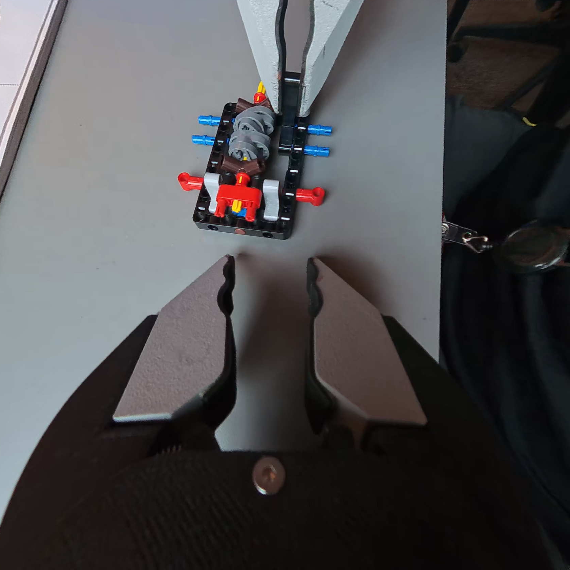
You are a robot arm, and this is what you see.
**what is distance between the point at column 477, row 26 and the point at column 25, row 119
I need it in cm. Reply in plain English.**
From the point at column 477, row 26 to the point at column 25, row 119 it is 141.3 centimeters.

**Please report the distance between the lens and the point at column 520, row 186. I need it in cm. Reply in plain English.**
The z-distance from the camera to the point at column 520, row 186 is 20.7 centimeters.

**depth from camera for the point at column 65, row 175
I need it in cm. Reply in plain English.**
In this image, the depth of the point at column 65, row 175 is roughly 17.4 centimeters.

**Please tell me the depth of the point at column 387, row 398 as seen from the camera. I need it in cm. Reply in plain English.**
From where the picture was taken, the point at column 387, row 398 is about 6.9 centimeters away.

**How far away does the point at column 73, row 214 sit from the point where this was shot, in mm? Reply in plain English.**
The estimated depth of the point at column 73, row 214 from the camera is 167 millimeters.

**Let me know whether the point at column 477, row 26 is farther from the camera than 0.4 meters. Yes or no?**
Yes

